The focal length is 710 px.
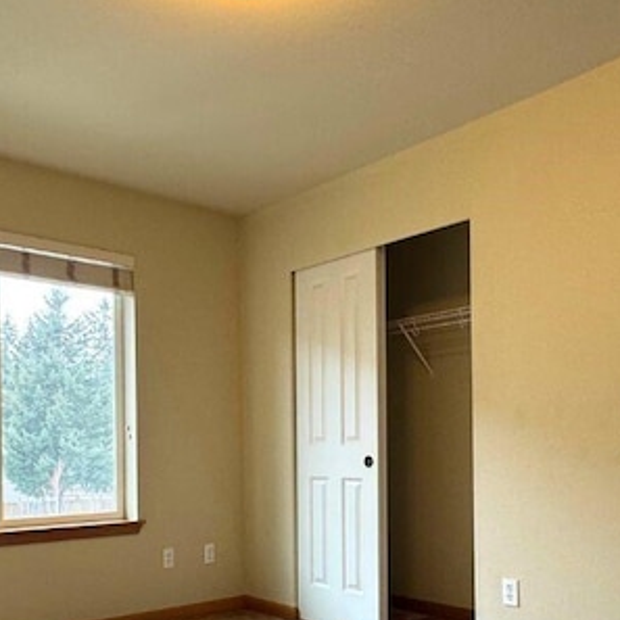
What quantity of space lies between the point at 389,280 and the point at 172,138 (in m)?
1.88

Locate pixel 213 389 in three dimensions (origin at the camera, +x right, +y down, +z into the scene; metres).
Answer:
(-0.63, 0.52, 4.52)

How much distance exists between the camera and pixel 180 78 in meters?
3.11

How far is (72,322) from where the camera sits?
13.1 feet

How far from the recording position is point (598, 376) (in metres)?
3.01

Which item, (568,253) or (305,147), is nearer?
(568,253)

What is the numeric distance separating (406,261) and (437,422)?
109cm

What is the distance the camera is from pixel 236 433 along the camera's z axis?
15.1 feet

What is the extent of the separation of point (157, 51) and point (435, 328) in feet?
8.01

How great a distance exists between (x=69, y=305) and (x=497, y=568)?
266 centimetres

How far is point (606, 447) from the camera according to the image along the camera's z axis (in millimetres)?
2924

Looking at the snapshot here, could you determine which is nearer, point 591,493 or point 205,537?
point 591,493

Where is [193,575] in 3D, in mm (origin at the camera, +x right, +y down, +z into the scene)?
(-731, 1653, 4157)

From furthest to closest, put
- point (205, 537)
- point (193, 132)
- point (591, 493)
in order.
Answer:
point (205, 537)
point (193, 132)
point (591, 493)

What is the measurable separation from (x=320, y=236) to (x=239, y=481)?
1629 mm

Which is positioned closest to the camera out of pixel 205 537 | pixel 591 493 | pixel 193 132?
pixel 591 493

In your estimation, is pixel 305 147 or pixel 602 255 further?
pixel 305 147

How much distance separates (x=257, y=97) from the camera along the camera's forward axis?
3302 mm

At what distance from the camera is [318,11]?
2.71 meters

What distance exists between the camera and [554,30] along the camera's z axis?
292 cm

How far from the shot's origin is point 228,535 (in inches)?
173

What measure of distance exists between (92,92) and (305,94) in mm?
909

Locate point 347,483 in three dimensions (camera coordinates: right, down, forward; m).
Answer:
(0.21, 0.99, 3.95)
